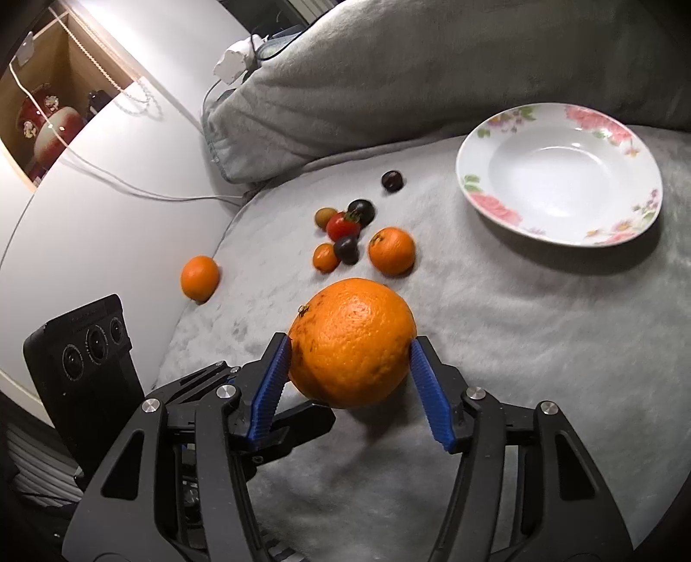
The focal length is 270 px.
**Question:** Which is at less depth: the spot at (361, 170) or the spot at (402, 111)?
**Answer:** the spot at (402, 111)

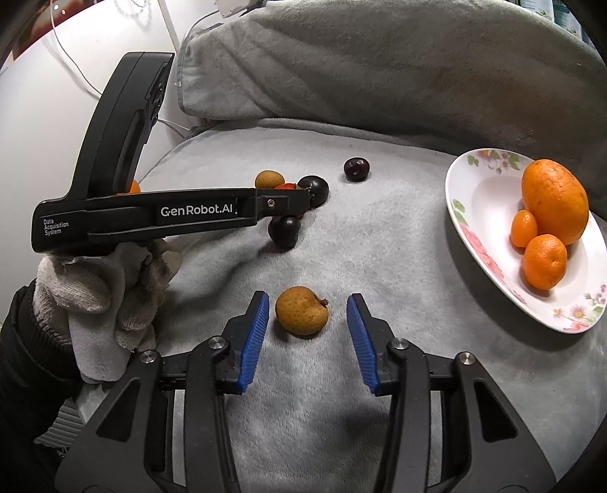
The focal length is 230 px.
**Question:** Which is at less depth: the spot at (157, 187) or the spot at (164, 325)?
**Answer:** the spot at (164, 325)

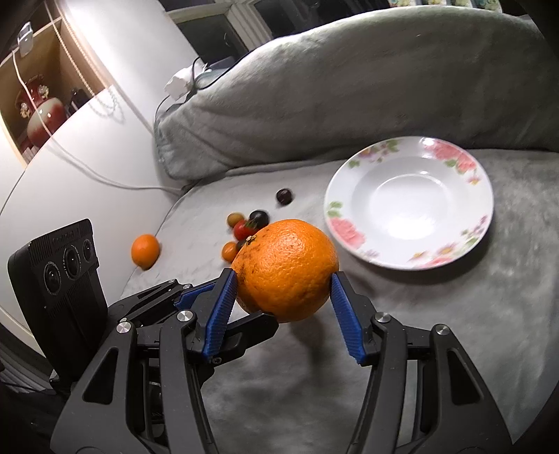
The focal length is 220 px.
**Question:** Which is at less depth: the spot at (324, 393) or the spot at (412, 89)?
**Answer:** the spot at (324, 393)

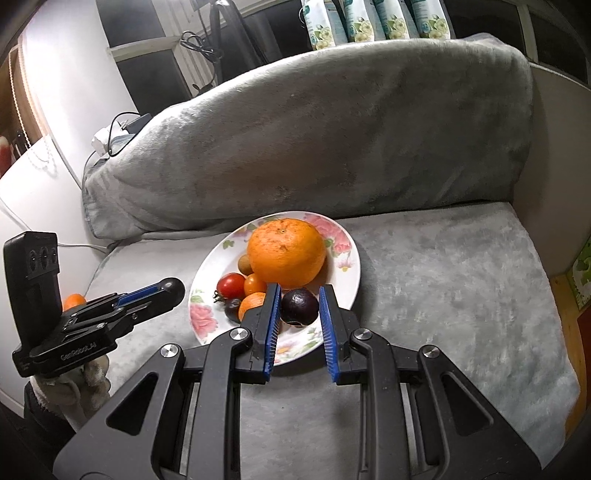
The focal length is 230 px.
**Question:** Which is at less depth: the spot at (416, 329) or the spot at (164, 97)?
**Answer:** the spot at (416, 329)

